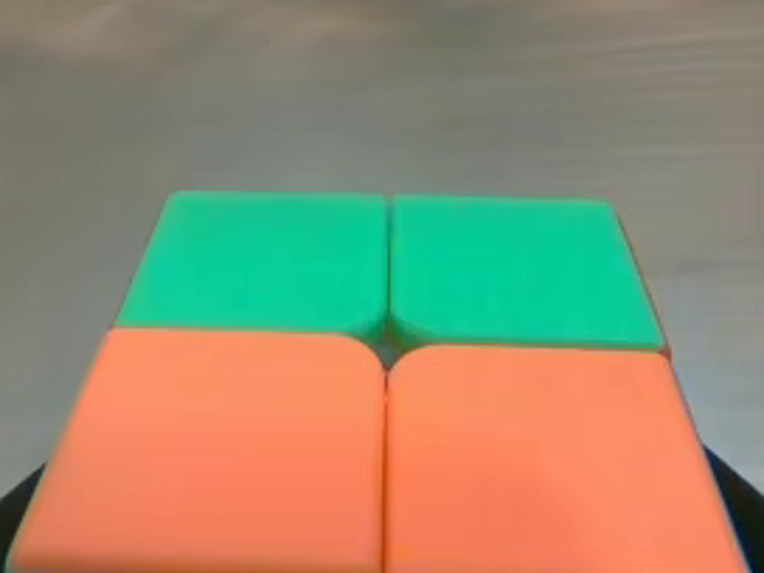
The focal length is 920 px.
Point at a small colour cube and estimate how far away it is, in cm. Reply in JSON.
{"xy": [195, 554], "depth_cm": 6.1}
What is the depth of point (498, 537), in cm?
6.2
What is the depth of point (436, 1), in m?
0.273
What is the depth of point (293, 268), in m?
0.087
